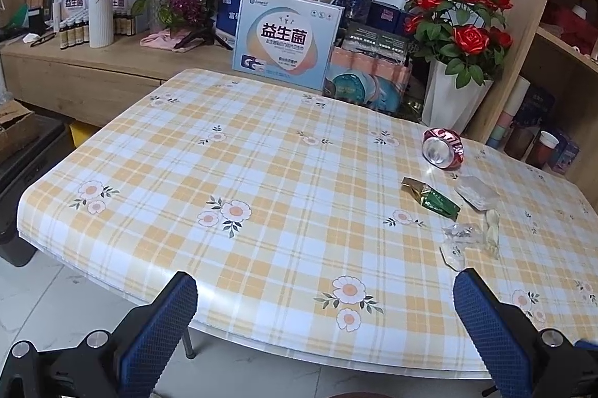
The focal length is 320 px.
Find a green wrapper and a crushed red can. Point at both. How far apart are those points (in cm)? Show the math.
Green wrapper: pixel (424, 193), depth ≈ 50.1 cm
Crushed red can: pixel (441, 144), depth ≈ 58.3 cm
Difference in the image plane ≈ 11.2 cm
Depth difference = 58.3 − 50.1 = 8.2 cm
Total distance = √(difference in the image plane² + depth difference²) = √(11.2² + 8.2²) = 13.9 cm
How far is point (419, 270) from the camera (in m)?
0.389
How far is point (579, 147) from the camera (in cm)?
80.2
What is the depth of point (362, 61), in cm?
71.5
